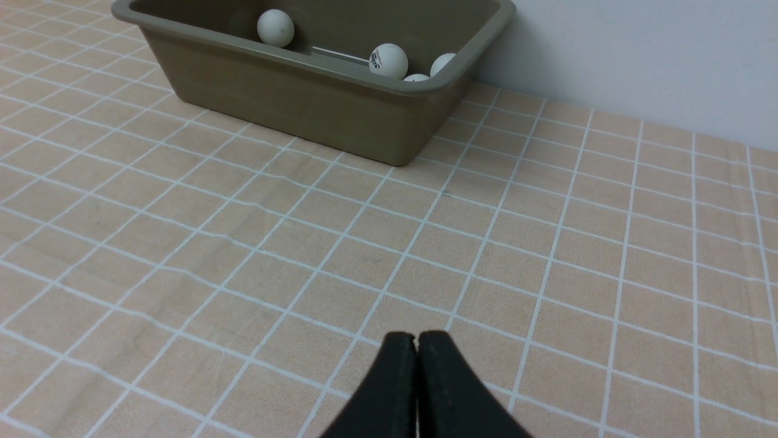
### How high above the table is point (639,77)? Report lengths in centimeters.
4.0cm

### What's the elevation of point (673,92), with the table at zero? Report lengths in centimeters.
3.3cm

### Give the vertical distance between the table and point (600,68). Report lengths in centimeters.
4.1cm

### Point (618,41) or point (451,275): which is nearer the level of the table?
point (451,275)

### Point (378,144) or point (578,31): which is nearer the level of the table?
point (378,144)

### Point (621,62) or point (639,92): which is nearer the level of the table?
point (639,92)

